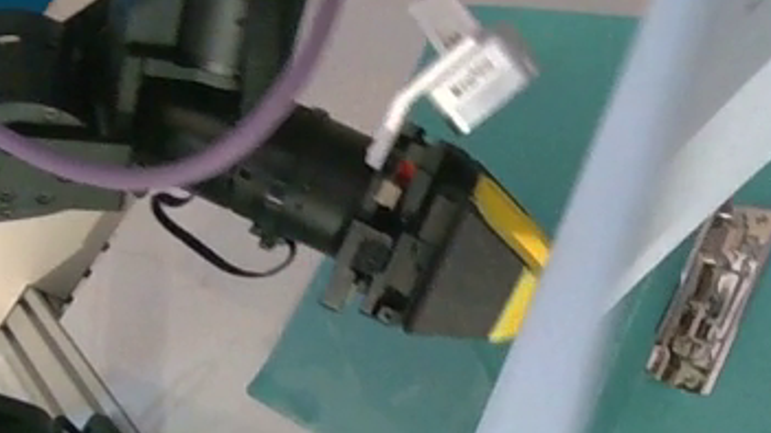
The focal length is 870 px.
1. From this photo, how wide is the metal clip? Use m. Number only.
0.033
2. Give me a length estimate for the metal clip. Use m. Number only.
0.097
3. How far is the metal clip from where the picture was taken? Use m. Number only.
0.428
